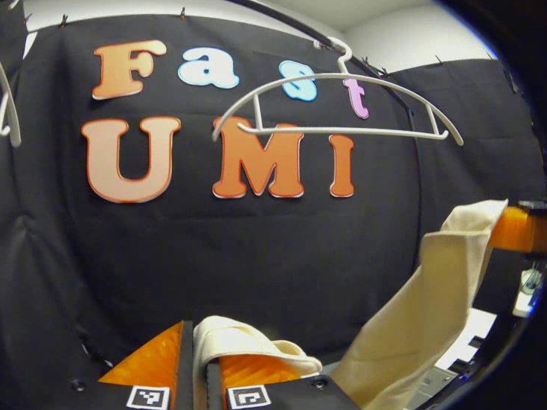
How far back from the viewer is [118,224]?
61.3cm

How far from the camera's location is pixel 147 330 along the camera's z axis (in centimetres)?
64.7

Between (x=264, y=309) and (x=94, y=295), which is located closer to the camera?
(x=94, y=295)

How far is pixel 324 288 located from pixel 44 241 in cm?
103.4

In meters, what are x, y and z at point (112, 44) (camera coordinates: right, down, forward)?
(-0.541, -0.742, 0.563)

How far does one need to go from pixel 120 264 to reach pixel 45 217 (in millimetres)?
323

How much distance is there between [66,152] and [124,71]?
393mm

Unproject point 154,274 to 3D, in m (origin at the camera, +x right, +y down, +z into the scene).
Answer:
(-0.365, 0.256, 0.653)

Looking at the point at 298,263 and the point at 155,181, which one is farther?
the point at 298,263

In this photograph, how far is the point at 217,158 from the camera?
723 millimetres

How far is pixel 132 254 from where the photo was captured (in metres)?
0.63

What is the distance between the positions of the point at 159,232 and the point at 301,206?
0.48 m

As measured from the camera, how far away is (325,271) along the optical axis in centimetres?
86.7

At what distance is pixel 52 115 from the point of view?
0.50 metres

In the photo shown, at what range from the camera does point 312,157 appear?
0.82 m

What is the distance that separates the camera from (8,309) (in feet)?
0.86

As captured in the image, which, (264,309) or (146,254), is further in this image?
(264,309)

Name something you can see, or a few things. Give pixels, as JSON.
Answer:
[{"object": "cream garment", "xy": [429, 306]}]
